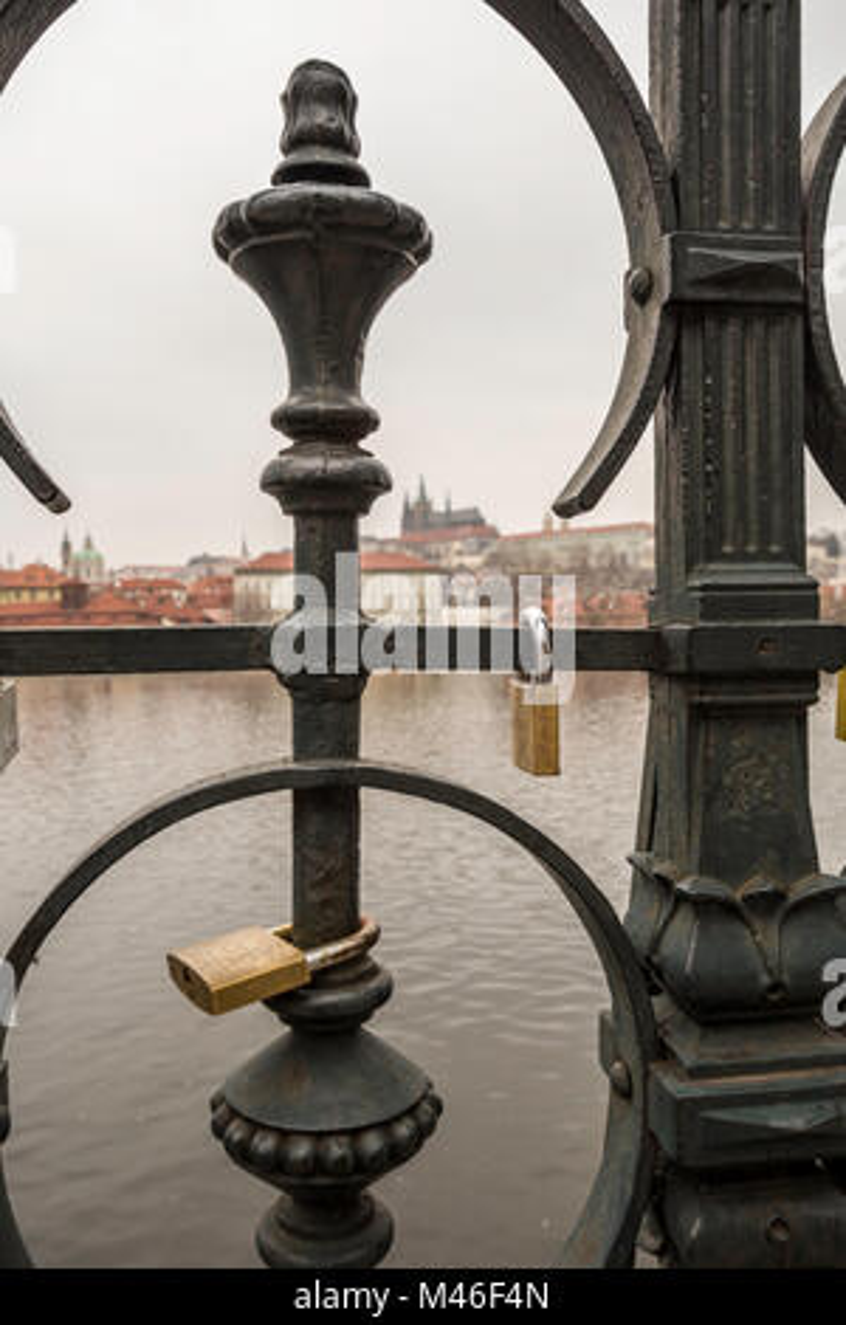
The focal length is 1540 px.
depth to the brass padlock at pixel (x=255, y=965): 51.3 centimeters
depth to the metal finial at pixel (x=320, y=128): 52.7 centimeters
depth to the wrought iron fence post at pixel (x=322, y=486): 52.7 centimeters
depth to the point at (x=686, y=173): 54.2 centimeters
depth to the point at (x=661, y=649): 54.8 centimeters
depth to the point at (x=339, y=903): 54.5 centimeters
